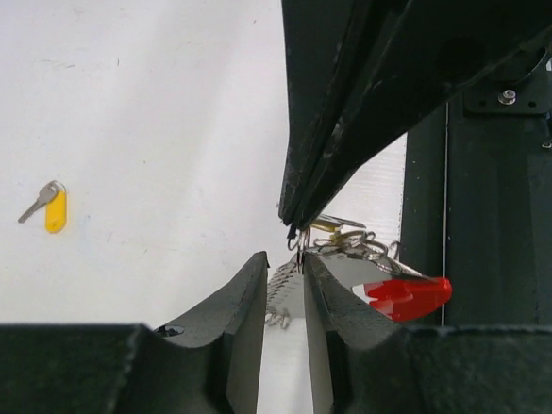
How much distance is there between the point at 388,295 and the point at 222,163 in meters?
0.24

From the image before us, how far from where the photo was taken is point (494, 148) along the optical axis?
31.4cm

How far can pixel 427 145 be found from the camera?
13.12 inches

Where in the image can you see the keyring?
[359, 248]

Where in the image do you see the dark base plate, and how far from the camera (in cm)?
(512, 269), 27.2 cm

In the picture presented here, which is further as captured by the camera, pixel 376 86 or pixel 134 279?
pixel 134 279

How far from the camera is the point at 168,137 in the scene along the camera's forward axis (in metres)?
0.40

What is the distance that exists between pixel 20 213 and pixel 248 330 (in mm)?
399

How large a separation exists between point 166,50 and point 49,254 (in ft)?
0.87

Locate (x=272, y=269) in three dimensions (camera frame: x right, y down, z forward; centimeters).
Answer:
(-0.3, 5.3, 31.3)

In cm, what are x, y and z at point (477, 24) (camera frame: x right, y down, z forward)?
(3.0, -2.7, 5.4)

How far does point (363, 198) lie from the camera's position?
324mm

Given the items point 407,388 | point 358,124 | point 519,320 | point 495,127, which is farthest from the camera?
point 495,127

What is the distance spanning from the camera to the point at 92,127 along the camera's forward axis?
0.42m

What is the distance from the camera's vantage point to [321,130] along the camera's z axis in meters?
0.09

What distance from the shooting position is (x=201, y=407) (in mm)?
57

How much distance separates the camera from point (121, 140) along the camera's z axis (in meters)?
0.41

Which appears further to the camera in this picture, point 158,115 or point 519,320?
point 158,115

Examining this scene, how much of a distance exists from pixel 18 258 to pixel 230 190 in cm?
22.3

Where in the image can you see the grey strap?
(281,292)
